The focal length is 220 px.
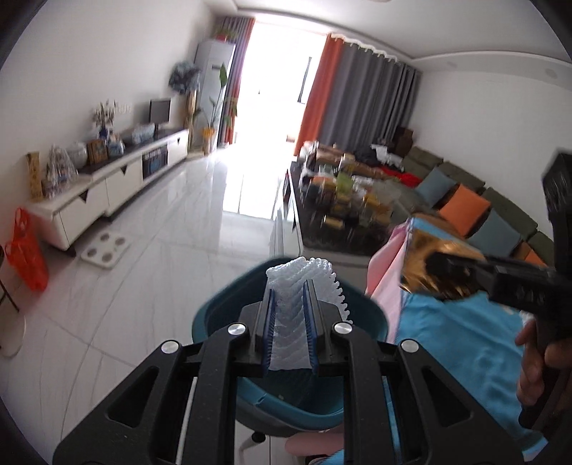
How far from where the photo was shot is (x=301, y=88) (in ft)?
10.68

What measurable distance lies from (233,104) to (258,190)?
197.8 centimetres

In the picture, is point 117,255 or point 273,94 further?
point 273,94

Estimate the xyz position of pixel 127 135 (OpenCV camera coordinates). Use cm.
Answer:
(-153.4, -92.9, 153.3)

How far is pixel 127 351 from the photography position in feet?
2.08

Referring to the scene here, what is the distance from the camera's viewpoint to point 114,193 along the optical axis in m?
1.25

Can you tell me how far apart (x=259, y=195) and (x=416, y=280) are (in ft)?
6.97

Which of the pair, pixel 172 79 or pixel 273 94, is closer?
pixel 172 79

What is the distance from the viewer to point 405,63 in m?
2.68

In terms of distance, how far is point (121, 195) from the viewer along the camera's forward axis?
1.35 meters

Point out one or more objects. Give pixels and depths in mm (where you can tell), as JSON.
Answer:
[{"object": "white foam net sleeve", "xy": [291, 322]}, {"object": "gold wrapper", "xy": [425, 250], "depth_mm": 177}, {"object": "teal bin", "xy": [222, 314]}]

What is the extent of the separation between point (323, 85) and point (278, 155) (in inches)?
58.35

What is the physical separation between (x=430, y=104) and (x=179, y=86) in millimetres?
3921

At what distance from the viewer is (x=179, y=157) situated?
95.41 inches

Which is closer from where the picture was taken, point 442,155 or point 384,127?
point 442,155

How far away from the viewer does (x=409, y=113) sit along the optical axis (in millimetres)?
3241

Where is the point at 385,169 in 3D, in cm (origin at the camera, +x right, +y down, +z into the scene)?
(128.1, -81.7, 258.2)

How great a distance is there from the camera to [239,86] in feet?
9.82
